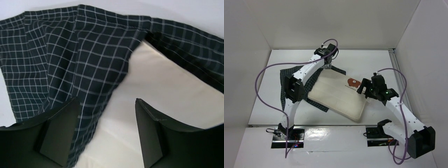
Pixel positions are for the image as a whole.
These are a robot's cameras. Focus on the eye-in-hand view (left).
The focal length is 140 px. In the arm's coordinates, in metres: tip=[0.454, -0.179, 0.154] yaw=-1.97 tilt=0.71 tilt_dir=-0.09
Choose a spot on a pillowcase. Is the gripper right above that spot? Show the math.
Pillowcase: at (87, 52)
Where the gripper would land: (117, 90)
Gap right in the image: about -0.036 m
Gap up in the image: about 0.053 m
Image right, in the arm's axes = (cos(yaw), sin(yaw)) = (cos(-1.97), sin(-1.97)) = (-0.389, -0.921)
Image up, in the arm's axes = (-sin(yaw), cos(yaw)) = (0.921, -0.389)
Move = gap right * image right + gap up * image up = -0.036 * (-0.389, -0.921) + 0.053 * (0.921, -0.389) = (0.063, 0.013) m
Goal = tip + move = (0.454, -0.179) + (0.063, 0.013) = (0.517, -0.166) m
Distance to move = sqrt(0.063^2 + 0.013^2) = 0.064 m
Lined up (within 0.02 m)? 0.064 >= 0.02, so no
